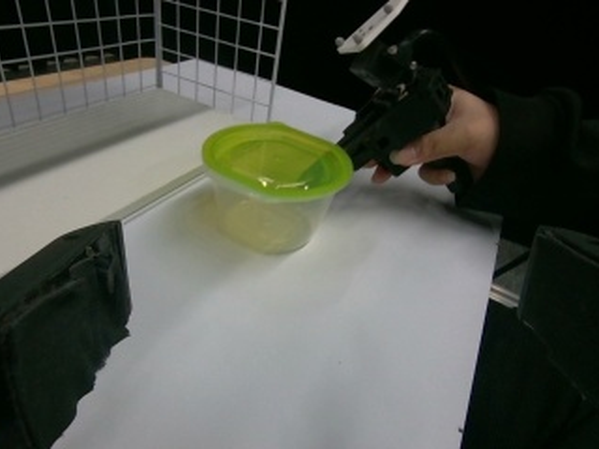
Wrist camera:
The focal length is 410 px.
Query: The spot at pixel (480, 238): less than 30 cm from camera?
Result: no
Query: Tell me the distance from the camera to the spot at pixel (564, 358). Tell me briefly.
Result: Roughly 8.0 cm from the viewpoint.
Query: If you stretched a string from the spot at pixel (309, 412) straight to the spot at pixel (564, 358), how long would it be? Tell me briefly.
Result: Somewhere around 14.5 cm.
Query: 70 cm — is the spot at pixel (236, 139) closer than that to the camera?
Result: yes
